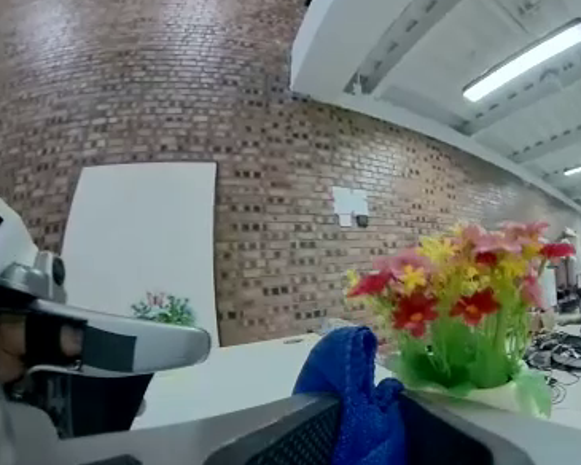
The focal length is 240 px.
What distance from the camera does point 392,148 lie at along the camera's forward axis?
210.4 centimetres

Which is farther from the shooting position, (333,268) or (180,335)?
(333,268)

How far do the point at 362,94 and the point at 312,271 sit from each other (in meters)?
1.746

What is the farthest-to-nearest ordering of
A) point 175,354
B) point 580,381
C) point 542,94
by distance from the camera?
point 542,94, point 580,381, point 175,354

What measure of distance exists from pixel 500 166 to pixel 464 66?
181.0cm

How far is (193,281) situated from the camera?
1.295 metres

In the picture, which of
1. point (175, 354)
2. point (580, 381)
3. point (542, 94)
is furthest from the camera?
point (542, 94)

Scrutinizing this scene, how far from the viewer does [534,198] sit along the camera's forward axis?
2.826 metres

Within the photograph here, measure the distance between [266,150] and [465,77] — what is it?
83.19 inches

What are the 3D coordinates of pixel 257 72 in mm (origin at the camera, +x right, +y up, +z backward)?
(-340, 1314, -1941)

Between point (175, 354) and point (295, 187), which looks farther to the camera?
point (295, 187)

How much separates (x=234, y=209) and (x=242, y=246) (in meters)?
0.245

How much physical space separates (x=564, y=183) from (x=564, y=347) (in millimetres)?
4269

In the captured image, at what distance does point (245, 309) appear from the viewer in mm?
1503

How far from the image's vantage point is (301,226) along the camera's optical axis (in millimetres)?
1717

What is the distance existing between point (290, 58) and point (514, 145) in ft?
11.601

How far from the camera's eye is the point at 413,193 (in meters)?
2.042

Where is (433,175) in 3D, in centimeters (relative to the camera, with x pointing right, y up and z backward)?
(141.5, 63.8, -217.0)

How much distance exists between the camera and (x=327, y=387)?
9.1 cm

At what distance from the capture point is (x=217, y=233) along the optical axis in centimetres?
158.3

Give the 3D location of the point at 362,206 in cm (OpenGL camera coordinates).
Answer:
(55.6, 22.1, -187.0)

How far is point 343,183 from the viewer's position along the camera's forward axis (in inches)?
73.97

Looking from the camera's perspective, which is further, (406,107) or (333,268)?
(406,107)
